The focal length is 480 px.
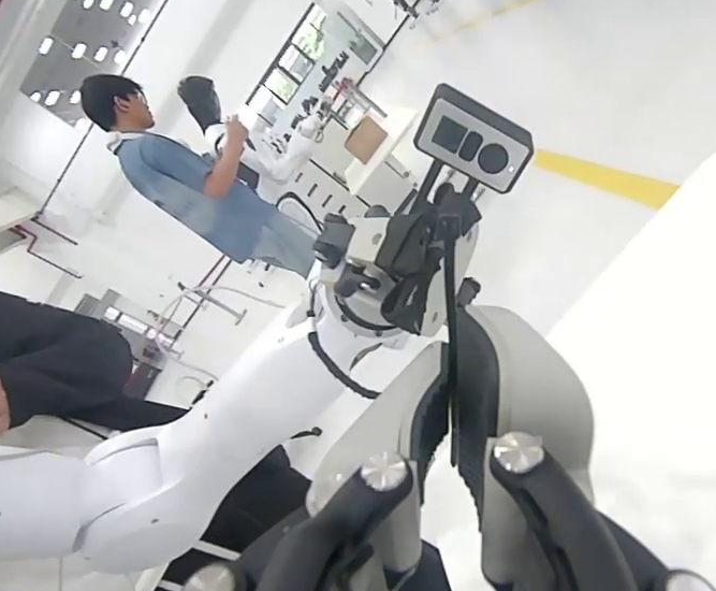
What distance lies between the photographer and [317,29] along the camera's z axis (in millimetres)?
6332

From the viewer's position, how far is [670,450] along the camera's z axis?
1.177 ft

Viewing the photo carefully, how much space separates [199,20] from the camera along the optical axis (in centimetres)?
646.6

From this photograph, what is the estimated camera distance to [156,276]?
21.727ft

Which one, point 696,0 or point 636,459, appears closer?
point 636,459

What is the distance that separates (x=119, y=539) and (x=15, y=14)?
7.366 m

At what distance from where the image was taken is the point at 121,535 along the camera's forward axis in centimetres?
46.0

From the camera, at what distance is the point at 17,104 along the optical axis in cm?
667.0

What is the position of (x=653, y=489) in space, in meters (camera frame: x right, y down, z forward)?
(0.251, 0.165, 0.353)

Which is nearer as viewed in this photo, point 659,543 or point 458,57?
point 659,543

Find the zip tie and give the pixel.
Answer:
(451,296)

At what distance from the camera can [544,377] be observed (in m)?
0.093

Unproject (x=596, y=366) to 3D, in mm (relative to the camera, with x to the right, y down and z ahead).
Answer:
(266, 80, 486)

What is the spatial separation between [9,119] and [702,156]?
7454 millimetres

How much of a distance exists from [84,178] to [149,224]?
970 mm

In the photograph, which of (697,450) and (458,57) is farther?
(458,57)

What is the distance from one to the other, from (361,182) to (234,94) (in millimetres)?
4571

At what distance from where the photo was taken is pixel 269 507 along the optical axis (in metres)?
0.772
